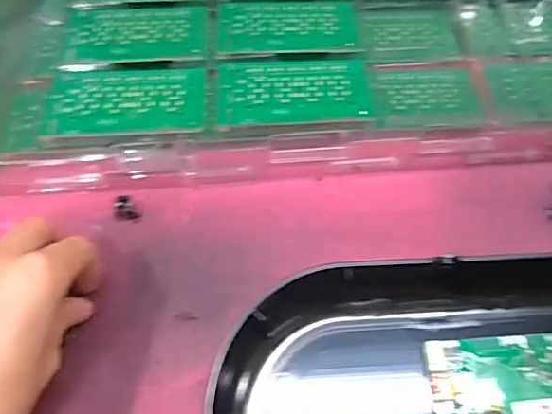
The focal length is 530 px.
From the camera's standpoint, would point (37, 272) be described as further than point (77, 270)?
No

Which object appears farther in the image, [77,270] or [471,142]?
[471,142]

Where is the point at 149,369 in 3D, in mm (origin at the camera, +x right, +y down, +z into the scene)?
(-70, 90, 314)

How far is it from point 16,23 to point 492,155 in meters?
0.38

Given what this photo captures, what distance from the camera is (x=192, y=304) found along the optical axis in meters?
0.33

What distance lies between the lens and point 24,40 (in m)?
0.42

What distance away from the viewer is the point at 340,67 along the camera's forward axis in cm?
38.4

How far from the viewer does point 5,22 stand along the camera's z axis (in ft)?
1.38

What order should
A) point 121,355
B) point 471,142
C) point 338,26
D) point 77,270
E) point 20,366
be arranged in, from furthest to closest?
point 338,26
point 471,142
point 121,355
point 77,270
point 20,366

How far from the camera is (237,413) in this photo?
0.941 feet

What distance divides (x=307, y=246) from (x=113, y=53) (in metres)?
0.21

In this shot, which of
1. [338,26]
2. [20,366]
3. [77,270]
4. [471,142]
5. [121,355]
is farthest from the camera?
[338,26]

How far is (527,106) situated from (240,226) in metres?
0.23

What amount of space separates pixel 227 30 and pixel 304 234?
0.17 meters

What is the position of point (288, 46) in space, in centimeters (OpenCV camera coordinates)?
(1.0, -12.4, 40.1)

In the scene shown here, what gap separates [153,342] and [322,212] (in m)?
0.13

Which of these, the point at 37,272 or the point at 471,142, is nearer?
the point at 37,272

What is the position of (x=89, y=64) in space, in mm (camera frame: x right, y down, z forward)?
(-135, -105, 392)

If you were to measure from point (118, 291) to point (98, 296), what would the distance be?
11mm

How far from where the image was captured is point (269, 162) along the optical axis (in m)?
0.36

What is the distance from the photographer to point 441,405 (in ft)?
0.97

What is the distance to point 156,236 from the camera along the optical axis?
0.35m

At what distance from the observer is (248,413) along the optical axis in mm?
289
